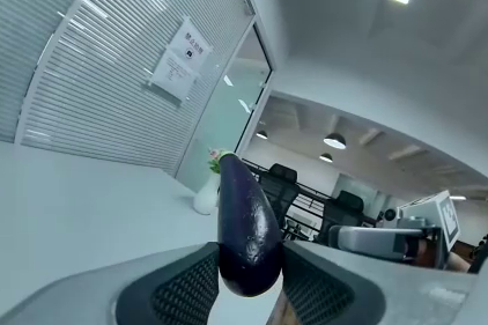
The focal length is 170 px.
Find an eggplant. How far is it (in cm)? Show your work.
Location: (249, 231)
Edges: (217, 225), (278, 225)
Size in pixels = 278 - 217 = 61 px
Real size ≈ 3.8 cm
Distance from the camera = focal length · real size / size in pixels = 170 · 3.8 / 61 = 10.6 cm
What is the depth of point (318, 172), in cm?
484.9
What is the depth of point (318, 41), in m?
2.550
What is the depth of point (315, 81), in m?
2.436
